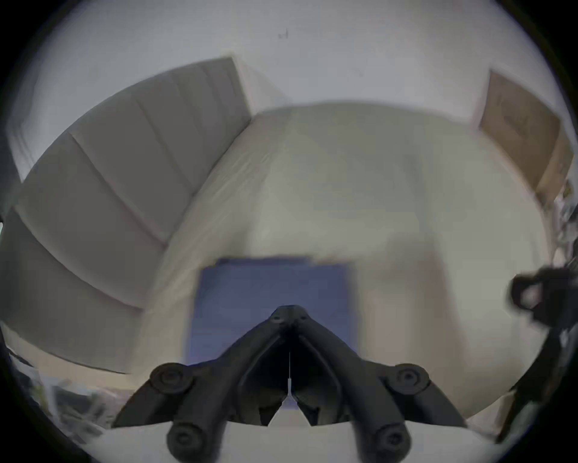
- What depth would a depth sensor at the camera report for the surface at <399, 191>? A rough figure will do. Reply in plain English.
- In camera coordinates, the surface at <399, 191> has a depth of 0.31m.
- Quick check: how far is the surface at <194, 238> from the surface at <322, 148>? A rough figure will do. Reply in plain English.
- The surface at <194, 238> and the surface at <322, 148> are 0.40m apart.
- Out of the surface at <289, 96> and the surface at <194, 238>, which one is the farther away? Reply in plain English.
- Of the surface at <289, 96> and the surface at <194, 238>, the more remote from the camera is the surface at <289, 96>.
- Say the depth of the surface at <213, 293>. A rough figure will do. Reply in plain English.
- Seen from the camera, the surface at <213, 293> lies at a depth of 0.24m.
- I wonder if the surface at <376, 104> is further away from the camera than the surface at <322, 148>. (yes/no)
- yes
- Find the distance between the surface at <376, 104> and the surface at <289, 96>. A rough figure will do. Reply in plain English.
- The surface at <376, 104> and the surface at <289, 96> sit about 0.46m from each other.
